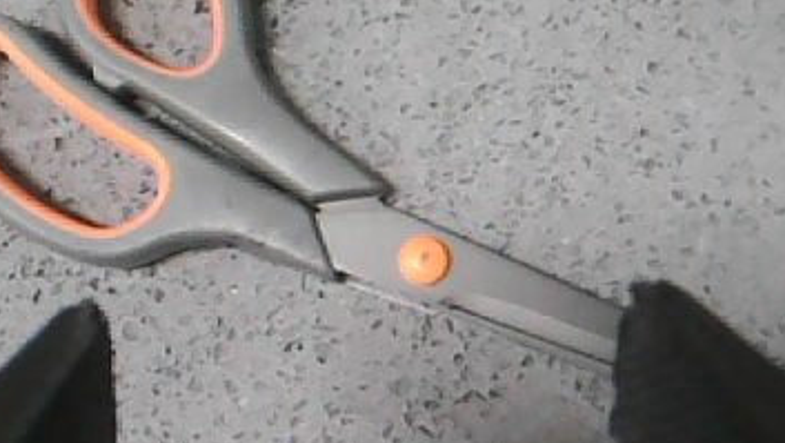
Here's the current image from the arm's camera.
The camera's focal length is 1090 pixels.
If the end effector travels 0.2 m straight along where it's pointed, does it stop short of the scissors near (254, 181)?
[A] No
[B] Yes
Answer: A
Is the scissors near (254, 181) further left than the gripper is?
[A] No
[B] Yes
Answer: B
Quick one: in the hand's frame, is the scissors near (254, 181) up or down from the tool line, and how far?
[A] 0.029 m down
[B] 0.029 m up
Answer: A
